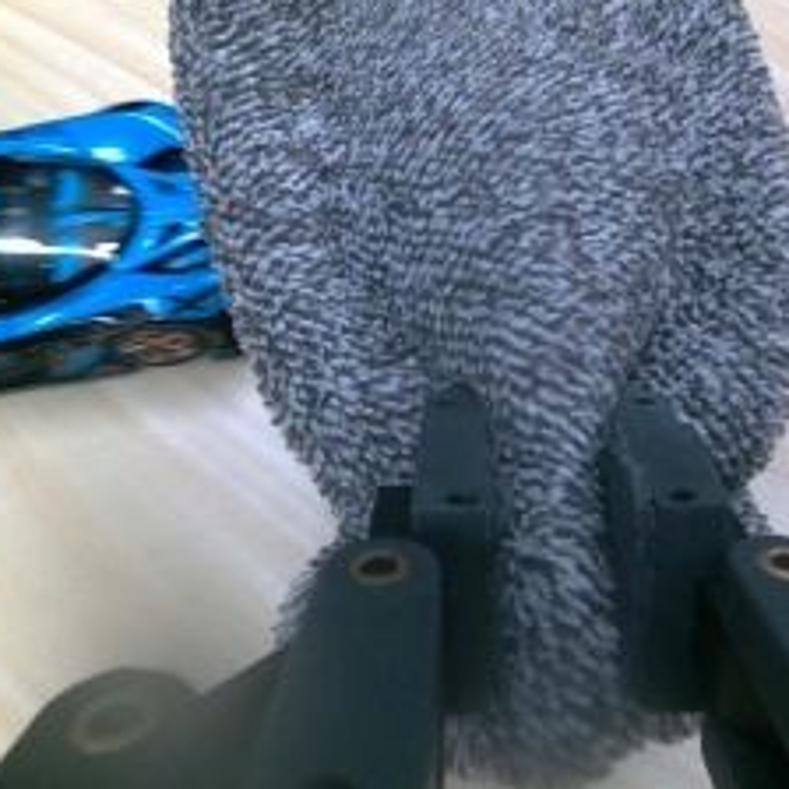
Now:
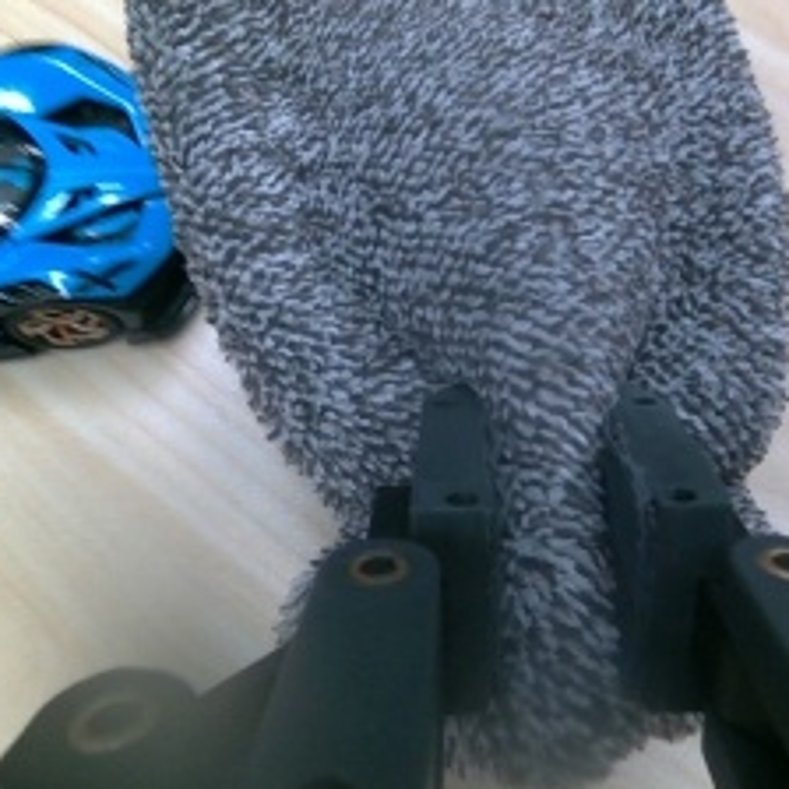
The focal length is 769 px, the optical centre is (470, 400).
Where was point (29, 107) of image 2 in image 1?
[123, 156]
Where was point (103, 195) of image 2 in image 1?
[188, 231]
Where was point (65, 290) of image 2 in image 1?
[159, 313]
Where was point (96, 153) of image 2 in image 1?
[182, 193]
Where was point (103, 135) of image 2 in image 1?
[187, 178]
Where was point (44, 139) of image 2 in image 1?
[137, 183]
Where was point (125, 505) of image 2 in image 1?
[210, 501]
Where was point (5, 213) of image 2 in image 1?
[107, 250]
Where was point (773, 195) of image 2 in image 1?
[786, 206]
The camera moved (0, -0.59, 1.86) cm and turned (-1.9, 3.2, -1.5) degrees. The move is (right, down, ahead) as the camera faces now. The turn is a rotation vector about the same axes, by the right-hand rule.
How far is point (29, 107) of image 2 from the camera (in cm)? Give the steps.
In image 1: (123, 156)
Lens distortion: small
Corrected for the turn = (123, 156) rotated by (1.9, -3.2, 1.5) degrees = (73, 110)
Shift in x = 73 - 29 = 44 px
Pixels from centre = 73 - 470 = -397 px
Depth = (focal length * move right - pixels from centre * move ahead) / shift = (769 * 0 - (-397) * 1.86) / 44 = (0 - (-738.42)) / 44 = 738.42 / 44 = 16.8 cm
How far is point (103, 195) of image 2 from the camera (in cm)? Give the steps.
In image 1: (188, 231)
Lens distortion: small
Corrected for the turn = (188, 231) rotated by (1.9, -3.2, 1.5) degrees = (141, 192)
Shift in x = 141 - 103 = 38 px
Pixels from centre = 141 - 470 = -329 px
Depth = (focal length * move right - pixels from centre * move ahead) / shift = (769 * 0 - (-329) * 1.86) / 38 = (0 - (-611.94)) / 38 = 611.94 / 38 = 16.1 cm
